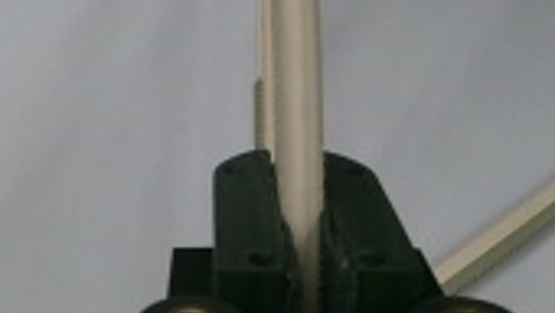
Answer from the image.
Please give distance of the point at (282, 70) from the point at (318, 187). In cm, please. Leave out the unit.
1.6
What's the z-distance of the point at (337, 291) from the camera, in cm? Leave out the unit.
8.4
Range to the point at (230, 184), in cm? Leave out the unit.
10.1
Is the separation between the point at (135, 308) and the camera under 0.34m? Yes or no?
Yes.
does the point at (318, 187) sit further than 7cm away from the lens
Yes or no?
Yes.
